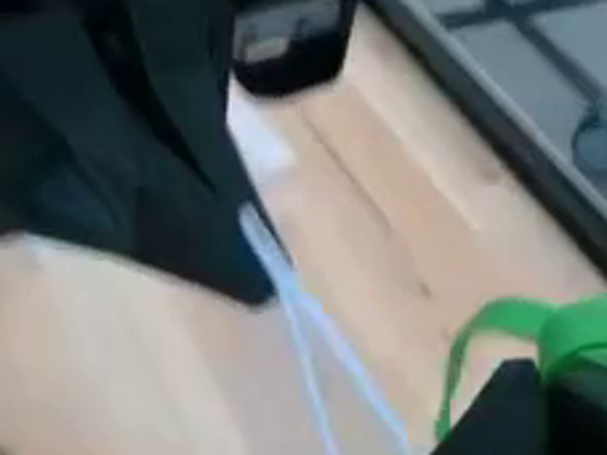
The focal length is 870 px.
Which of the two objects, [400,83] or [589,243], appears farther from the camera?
[400,83]

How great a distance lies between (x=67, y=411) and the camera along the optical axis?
0.41 metres

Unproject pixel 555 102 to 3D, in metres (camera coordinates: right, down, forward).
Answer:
(0.534, -0.266, 1.773)

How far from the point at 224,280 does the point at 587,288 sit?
336 mm

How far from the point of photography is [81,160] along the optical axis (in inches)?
7.98

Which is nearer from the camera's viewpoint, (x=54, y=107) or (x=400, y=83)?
(x=54, y=107)

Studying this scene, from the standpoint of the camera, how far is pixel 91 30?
22.1cm

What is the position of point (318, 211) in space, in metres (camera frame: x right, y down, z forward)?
(0.011, -0.009, 0.506)

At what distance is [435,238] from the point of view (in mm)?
499

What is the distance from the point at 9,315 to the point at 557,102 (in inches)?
60.04

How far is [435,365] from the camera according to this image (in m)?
0.44

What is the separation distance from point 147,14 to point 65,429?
243 millimetres

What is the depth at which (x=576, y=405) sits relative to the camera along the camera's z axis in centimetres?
8.4

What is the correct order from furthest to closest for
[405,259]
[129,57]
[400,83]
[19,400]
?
[400,83] → [405,259] → [19,400] → [129,57]

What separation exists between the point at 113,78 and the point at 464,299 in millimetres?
294

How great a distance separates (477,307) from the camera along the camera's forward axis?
0.46 metres

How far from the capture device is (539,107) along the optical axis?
1.75m

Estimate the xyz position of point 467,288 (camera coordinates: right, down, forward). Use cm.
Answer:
(9.2, 3.4, 47.2)

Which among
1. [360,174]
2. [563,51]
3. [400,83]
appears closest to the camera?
[360,174]

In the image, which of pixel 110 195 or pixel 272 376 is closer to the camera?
pixel 110 195

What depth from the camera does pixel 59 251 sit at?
0.47 m

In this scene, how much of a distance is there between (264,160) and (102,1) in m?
0.31

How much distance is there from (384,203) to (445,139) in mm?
77
